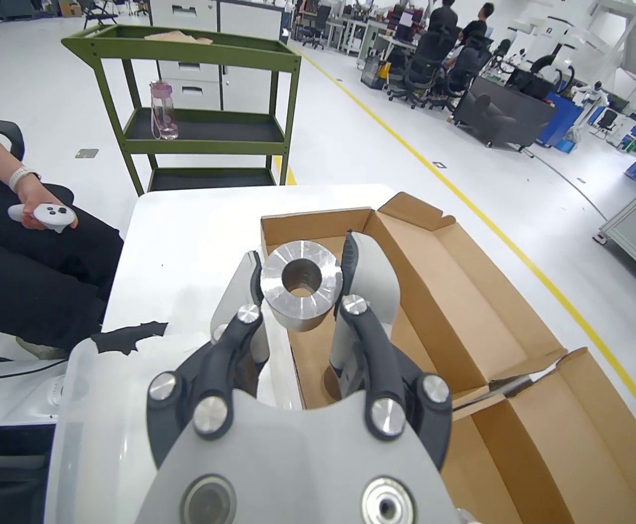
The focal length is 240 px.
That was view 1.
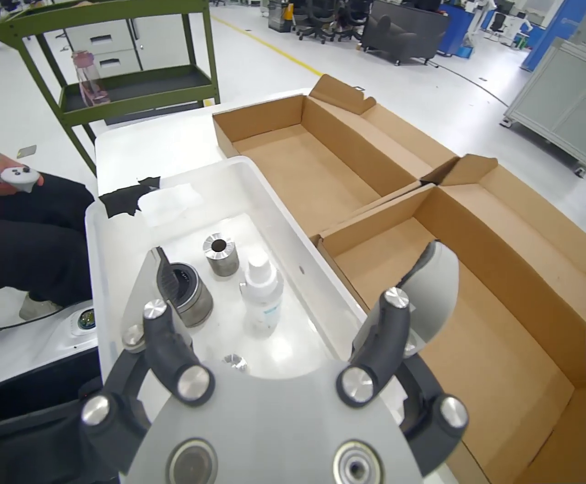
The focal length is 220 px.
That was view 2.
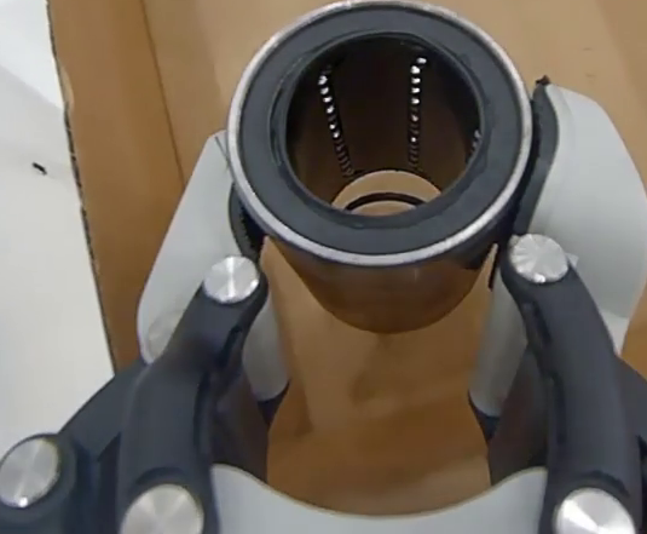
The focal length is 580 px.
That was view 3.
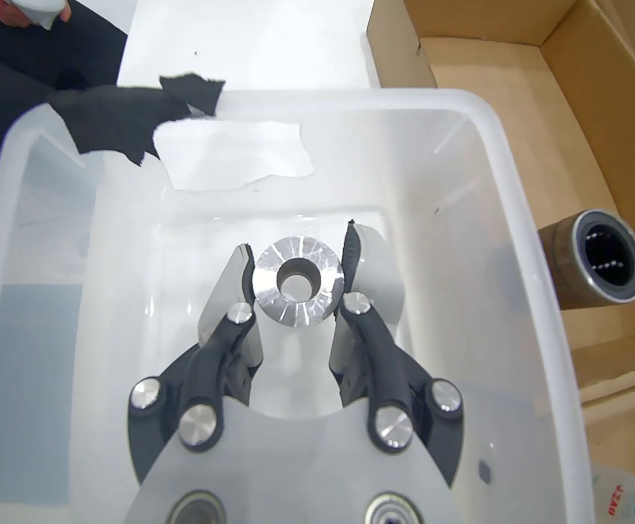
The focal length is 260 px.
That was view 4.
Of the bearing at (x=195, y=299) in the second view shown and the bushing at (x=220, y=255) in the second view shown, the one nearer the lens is the bearing.
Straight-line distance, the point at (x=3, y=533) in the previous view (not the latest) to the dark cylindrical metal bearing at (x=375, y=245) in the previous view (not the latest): 5.8 centimeters.
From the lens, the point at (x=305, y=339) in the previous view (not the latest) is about 19.0 centimeters away.
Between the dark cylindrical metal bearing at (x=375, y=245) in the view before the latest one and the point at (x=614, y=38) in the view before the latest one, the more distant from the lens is the point at (x=614, y=38) in the view before the latest one.
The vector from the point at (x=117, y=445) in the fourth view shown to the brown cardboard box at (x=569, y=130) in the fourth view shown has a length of 43.7 centimeters.
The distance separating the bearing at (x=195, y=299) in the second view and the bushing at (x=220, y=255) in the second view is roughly 5.8 centimeters.
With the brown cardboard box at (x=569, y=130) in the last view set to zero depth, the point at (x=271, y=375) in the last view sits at -6.6 centimeters.
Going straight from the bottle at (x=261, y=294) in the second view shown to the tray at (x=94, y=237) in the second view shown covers 18.1 centimeters.
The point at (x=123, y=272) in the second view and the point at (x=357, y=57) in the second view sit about 355.6 centimeters from each other.
